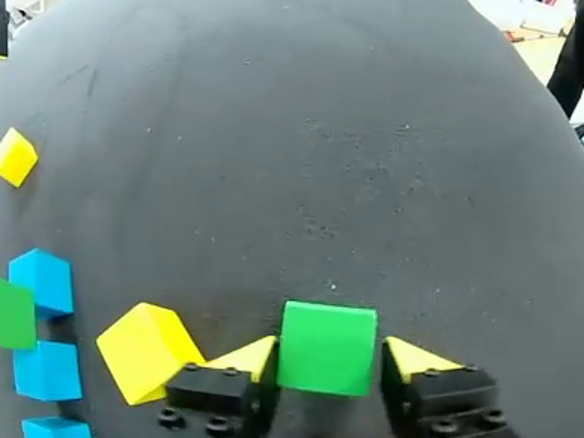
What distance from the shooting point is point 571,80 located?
640mm

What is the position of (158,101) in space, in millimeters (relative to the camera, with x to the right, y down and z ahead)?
(-92, -78, 191)

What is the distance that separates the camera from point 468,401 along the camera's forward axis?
0.065 meters

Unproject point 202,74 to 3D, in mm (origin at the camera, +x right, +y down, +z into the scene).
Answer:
(-63, -98, 195)

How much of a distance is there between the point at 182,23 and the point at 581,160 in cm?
32.6

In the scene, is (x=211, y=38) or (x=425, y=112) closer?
(x=425, y=112)

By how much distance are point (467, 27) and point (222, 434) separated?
0.939ft

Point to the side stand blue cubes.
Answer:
(47, 371)

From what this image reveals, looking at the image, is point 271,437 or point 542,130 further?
point 542,130

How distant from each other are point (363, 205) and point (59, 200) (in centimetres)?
19.6

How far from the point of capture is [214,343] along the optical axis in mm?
130

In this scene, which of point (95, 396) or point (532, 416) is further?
point (95, 396)

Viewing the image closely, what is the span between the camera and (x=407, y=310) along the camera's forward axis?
12.5cm

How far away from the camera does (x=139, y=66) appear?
0.698 feet

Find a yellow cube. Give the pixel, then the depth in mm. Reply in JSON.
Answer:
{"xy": [146, 352], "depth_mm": 102}

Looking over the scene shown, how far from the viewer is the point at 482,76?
16.9 cm

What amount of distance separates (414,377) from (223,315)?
0.282 ft

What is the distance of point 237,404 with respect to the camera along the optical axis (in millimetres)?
72

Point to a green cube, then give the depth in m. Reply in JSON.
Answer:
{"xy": [327, 345], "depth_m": 0.097}

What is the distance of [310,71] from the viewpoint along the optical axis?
0.182 m
